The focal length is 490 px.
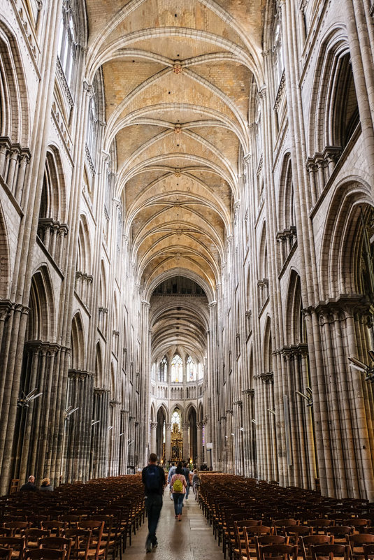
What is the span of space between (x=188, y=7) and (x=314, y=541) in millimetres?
25316

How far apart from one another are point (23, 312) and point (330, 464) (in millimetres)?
9219

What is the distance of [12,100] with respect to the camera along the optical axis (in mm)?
14602

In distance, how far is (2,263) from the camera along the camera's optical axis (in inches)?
537

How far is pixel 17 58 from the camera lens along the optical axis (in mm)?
14289

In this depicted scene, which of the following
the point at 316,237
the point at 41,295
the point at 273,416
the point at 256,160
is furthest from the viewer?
the point at 256,160

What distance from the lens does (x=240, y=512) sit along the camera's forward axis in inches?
309

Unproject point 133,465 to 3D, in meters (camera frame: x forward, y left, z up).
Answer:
(43.81, 4.82, -16.65)

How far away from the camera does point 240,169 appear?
3431cm

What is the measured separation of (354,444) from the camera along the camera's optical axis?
39.4 feet

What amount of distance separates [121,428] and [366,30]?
35022 mm

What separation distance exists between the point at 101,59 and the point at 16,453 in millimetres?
18687

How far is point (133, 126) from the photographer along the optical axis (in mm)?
33375

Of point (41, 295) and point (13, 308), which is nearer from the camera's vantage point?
point (13, 308)

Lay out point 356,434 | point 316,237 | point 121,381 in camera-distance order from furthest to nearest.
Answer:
point 121,381 > point 316,237 > point 356,434

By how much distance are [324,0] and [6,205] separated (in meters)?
10.5

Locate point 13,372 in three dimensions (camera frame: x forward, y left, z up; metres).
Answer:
(13.20, 4.68, -2.49)

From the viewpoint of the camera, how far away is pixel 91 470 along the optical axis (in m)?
26.0

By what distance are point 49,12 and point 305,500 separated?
56.6 feet

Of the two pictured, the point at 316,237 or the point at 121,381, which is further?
the point at 121,381

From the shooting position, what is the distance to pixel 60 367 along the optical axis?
18.8 meters

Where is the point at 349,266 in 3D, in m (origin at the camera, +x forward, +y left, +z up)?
(13.40, -4.44, 0.36)

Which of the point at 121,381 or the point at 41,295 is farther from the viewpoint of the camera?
the point at 121,381
